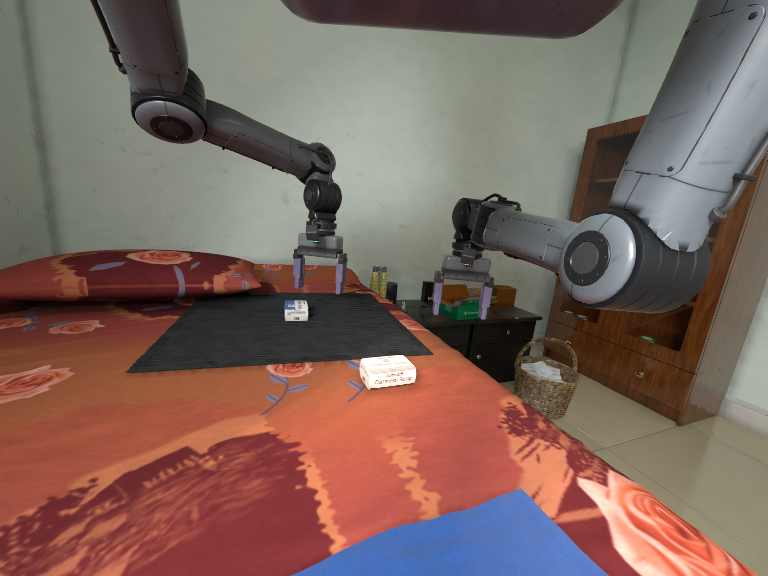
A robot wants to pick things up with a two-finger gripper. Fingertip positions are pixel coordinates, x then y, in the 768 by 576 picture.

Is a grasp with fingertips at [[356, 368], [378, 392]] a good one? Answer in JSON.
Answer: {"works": true}

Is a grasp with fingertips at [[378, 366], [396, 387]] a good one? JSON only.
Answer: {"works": true}

